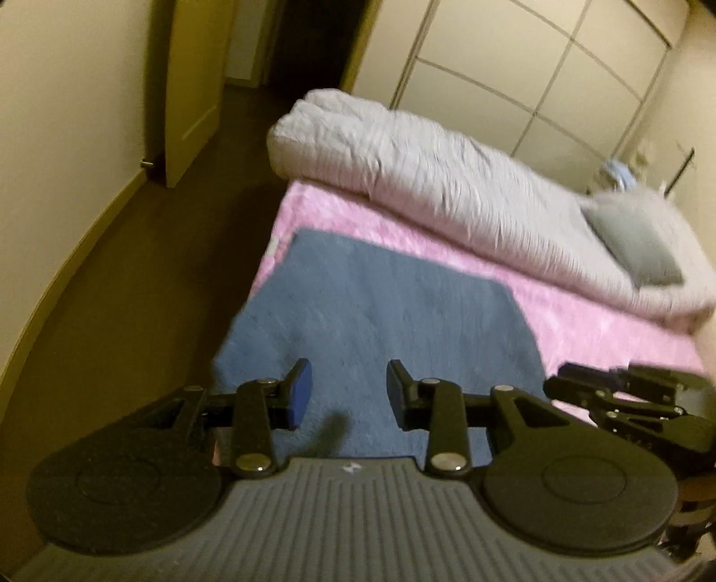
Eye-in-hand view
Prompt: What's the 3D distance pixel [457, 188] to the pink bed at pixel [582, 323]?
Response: ~19.4 in.

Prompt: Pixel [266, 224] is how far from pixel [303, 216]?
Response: ~32.5 in.

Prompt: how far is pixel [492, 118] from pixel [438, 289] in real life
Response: ~76.7 in.

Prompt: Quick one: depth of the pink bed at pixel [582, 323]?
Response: ~29.1 in.

